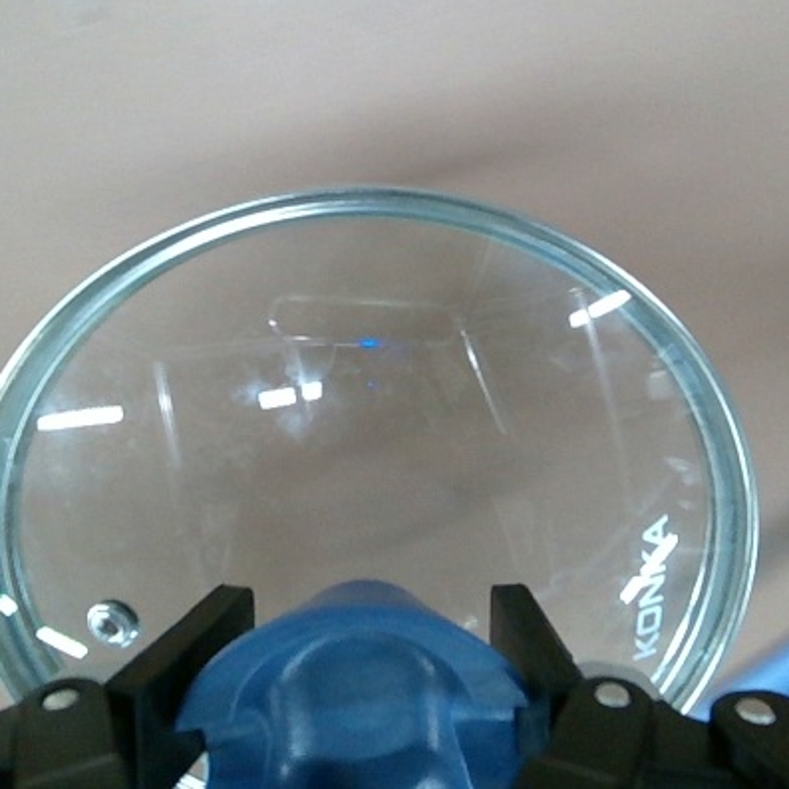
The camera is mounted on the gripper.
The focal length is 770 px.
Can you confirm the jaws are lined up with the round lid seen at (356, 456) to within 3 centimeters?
Yes.
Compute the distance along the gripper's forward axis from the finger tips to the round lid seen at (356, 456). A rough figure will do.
Roughly 12 centimeters.
